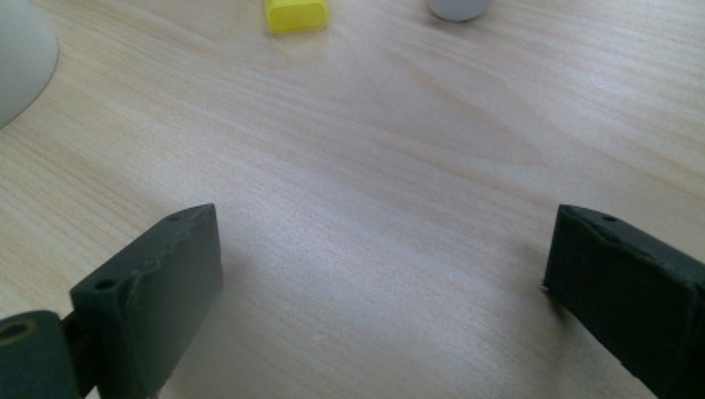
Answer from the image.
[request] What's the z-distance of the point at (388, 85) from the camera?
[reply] 5 in
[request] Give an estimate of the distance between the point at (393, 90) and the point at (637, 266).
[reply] 4 in
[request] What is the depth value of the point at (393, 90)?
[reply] 5 in
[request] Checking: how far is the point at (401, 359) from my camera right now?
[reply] 4 in
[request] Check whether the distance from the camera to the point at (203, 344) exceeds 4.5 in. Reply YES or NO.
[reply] NO
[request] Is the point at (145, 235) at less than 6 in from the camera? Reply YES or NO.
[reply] YES
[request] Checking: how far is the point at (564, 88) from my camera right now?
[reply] 5 in
